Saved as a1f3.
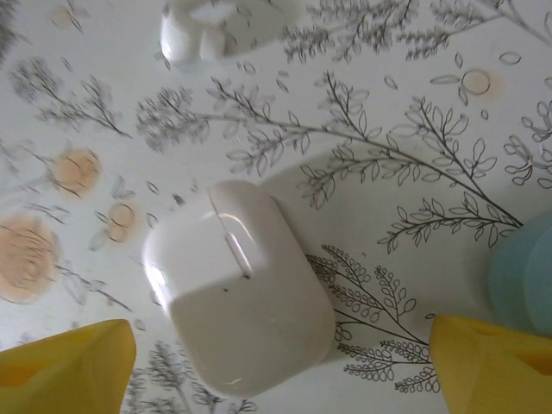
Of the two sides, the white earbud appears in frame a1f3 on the left.
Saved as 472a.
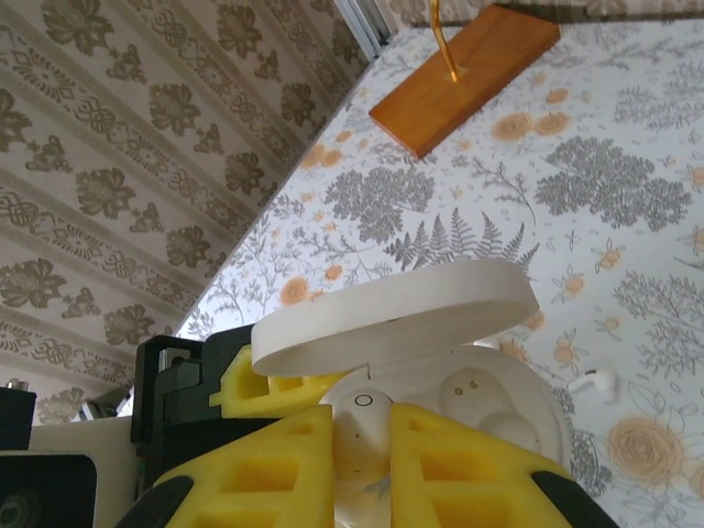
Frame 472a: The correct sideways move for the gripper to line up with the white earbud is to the right.
